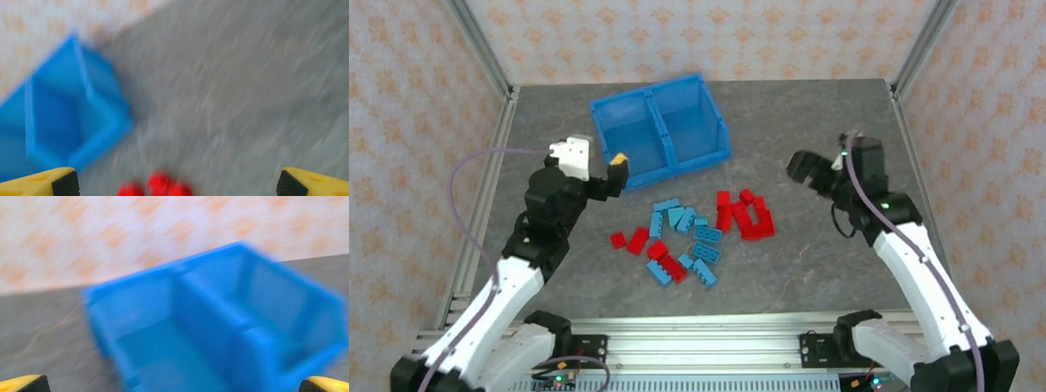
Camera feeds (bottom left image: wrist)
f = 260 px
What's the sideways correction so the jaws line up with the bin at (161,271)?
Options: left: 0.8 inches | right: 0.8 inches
left: 0.8 inches
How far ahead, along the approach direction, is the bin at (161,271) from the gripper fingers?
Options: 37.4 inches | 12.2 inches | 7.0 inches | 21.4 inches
12.2 inches
